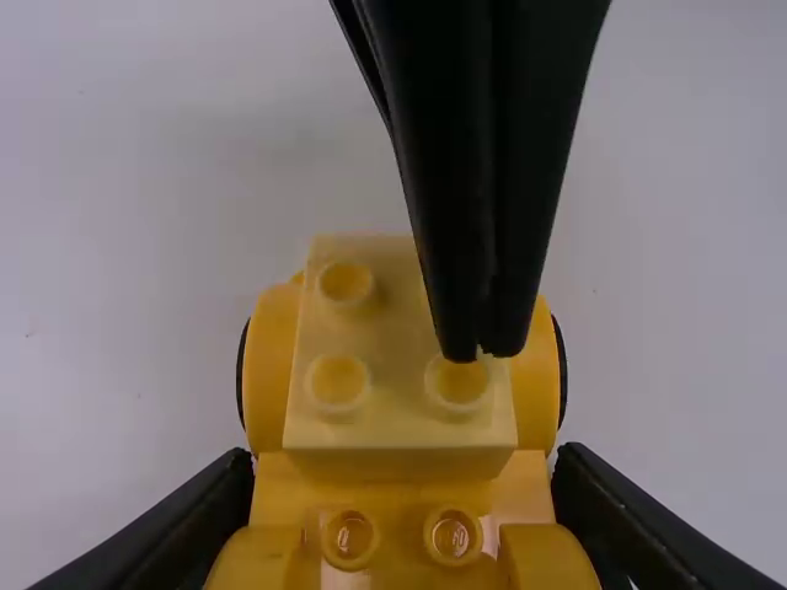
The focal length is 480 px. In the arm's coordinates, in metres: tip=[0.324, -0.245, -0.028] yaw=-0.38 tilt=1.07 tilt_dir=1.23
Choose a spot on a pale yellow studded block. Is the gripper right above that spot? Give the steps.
Pale yellow studded block: pixel (381, 430)
Going straight down, the gripper lands at: (406, 473)
Error right in the picture: about -0.001 m
Error up in the picture: about -0.004 m
Picture right, in the arm's axes = (cos(yaw), sin(yaw)) = (cos(-0.38), sin(-0.38)) = (0.929, -0.371)
Picture up, in the arm's axes = (-sin(yaw), cos(yaw)) = (0.371, 0.929)
Move = error right * picture right + error up * picture up = -0.001 * (0.929, -0.371) + (-0.004) * (0.371, 0.929) = (-0.002, -0.003) m
Target = tip + move = (0.324, -0.245) + (-0.002, -0.003) = (0.322, -0.248) m
Length of the move = sqrt((-0.002)^2 + (-0.003)^2) = 0.004 m
Lined up (within 0.02 m)? 0.004 < 0.02, so yes
